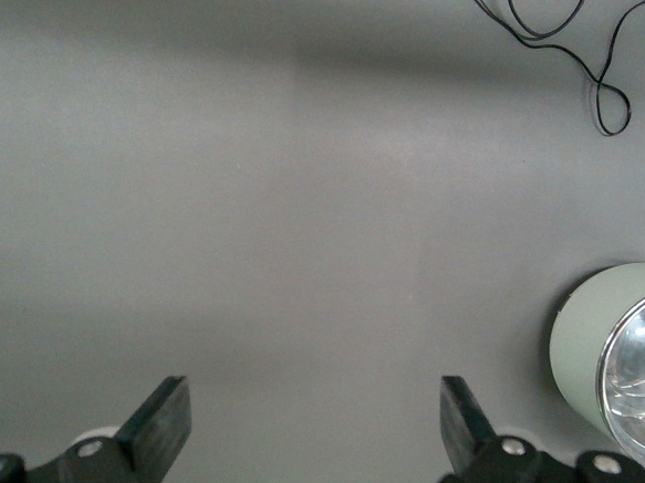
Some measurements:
viewer distance to point (209, 390) ... 25.1 inches.
Euclidean distance the pale green pot at (606, 343) to point (225, 373) ... 20.0 inches.
depth of the pale green pot at (606, 343) ... 19.7 inches.
point (232, 470) distance from lens ... 25.6 inches.
range to point (349, 164) ... 23.7 inches.
